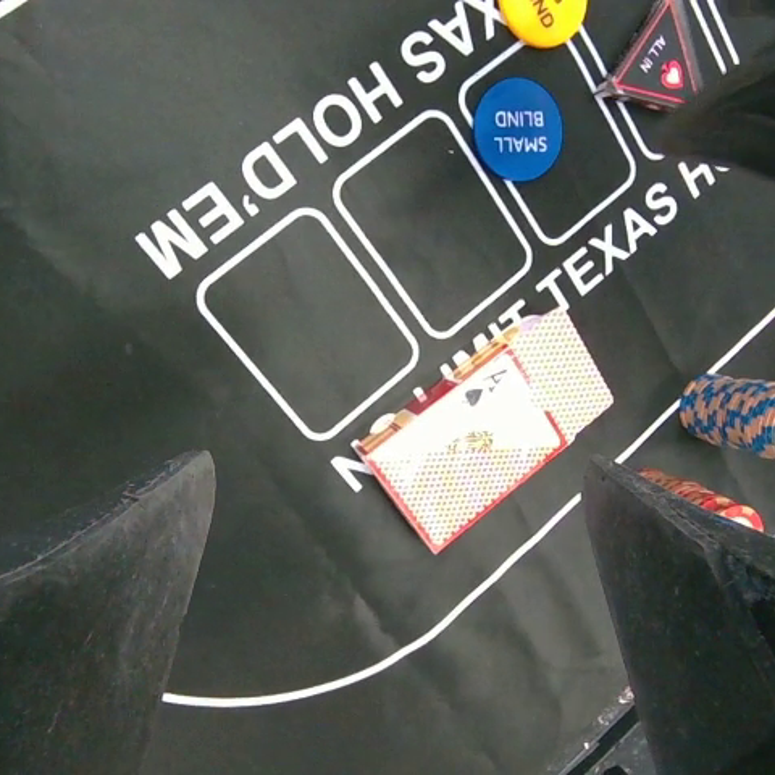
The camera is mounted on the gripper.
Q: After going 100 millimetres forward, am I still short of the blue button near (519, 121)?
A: yes
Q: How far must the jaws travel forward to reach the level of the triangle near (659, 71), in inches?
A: 10 inches
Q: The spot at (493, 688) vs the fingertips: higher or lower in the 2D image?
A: lower
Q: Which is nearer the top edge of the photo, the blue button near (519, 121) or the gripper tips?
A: the blue button near (519, 121)
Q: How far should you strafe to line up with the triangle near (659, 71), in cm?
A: right by 14 centimetres
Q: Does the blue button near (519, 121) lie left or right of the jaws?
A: right
